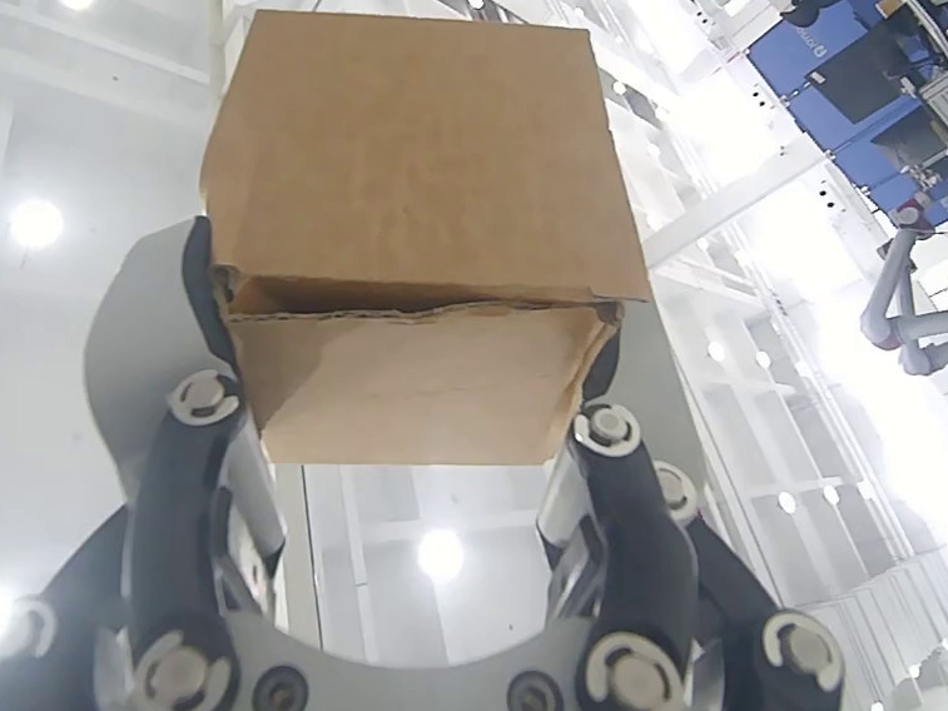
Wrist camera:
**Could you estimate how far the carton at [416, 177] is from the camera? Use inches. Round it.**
4 inches.

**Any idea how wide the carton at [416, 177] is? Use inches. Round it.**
3 inches.

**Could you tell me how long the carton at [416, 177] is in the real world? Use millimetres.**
103 millimetres.

